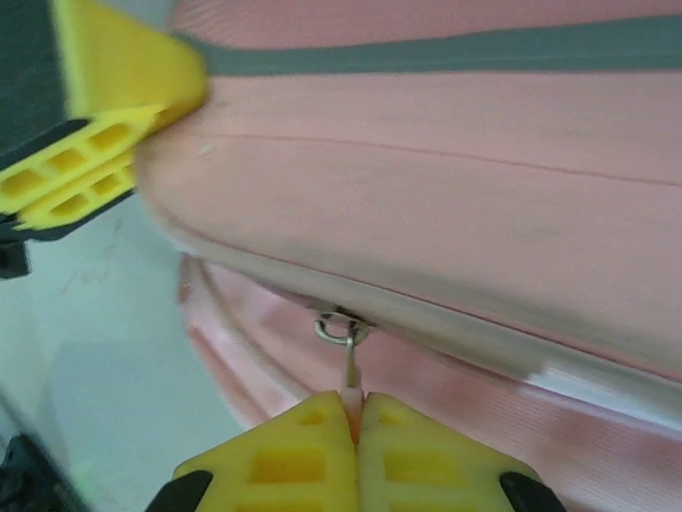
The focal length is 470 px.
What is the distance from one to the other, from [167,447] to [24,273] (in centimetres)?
17.9

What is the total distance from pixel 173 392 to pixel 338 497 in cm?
27.4

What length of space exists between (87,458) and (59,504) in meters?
0.041

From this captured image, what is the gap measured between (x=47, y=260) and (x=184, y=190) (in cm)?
37.2

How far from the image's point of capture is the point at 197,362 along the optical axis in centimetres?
29.3

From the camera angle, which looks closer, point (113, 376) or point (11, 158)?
point (11, 158)

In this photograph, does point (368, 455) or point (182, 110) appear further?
point (182, 110)

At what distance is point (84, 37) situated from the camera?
0.370ft

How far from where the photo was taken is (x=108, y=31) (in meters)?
0.117

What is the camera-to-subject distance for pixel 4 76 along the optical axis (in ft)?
0.351

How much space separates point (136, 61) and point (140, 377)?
0.259m

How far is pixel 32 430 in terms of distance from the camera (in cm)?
40.1

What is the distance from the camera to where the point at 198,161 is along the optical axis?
5.01 inches

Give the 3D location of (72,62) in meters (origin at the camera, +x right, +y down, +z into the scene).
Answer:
(-0.064, -0.046, 0.110)

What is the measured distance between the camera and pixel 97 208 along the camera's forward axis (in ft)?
0.487

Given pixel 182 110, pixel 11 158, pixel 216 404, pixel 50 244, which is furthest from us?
pixel 50 244

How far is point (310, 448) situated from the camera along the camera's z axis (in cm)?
7.2

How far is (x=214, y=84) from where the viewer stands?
5.57 inches

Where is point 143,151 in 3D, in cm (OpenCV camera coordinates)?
(-5.6, -3.0, 13.2)

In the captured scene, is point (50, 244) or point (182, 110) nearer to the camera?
point (182, 110)

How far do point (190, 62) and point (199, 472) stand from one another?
11.6 cm

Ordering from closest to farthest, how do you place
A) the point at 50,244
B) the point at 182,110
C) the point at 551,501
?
the point at 551,501 → the point at 182,110 → the point at 50,244

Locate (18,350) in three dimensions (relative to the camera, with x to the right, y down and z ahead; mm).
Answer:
(-299, 87, 433)
